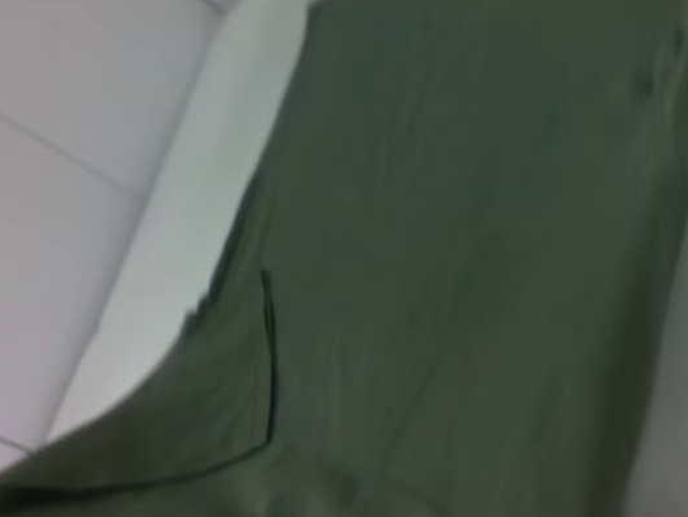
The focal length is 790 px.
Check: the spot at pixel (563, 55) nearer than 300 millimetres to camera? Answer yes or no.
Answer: no
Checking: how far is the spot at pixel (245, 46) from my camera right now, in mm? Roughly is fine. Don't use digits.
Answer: one thousand one hundred nine millimetres
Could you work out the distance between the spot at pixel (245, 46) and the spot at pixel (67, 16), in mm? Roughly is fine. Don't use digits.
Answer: two hundred ninety-two millimetres
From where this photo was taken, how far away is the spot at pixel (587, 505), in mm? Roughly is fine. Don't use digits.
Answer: two hundred sixty-one millimetres
